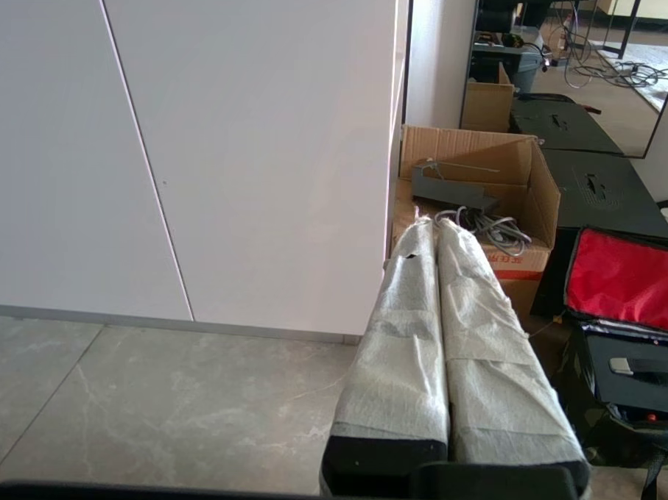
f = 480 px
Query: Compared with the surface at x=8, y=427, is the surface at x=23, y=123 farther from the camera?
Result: no
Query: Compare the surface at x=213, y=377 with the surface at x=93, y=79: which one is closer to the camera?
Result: the surface at x=93, y=79
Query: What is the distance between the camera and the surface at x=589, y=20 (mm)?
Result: approx. 1018 millimetres
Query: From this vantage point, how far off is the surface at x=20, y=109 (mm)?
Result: approx. 721 millimetres
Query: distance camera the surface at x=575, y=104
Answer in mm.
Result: approx. 1130 millimetres
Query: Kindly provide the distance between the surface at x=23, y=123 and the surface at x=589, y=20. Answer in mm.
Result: approx. 1112 millimetres
